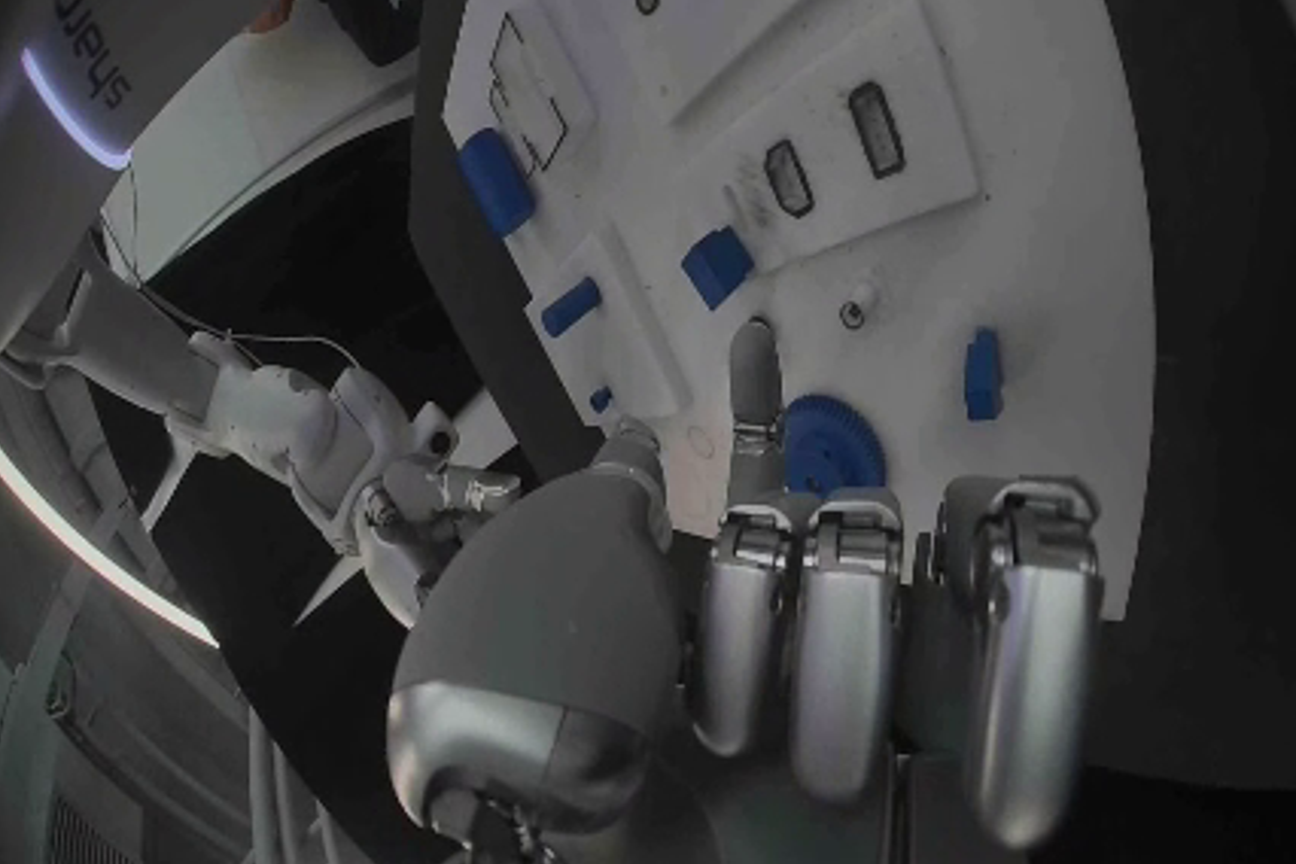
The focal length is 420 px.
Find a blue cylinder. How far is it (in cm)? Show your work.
Pixel: (488, 168)
Edge pixels: (474, 138), (519, 227)
Size in the image = √((519 − 474)² + (227 − 138)²) = 100 px
Actual size ≈ 6.0 cm
Distance = focal length × actual size ÷ size in the image = 420 × 6.0 ÷ 100 = 25.2 cm
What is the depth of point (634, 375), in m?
0.27
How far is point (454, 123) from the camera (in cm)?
27.9
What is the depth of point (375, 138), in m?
1.23
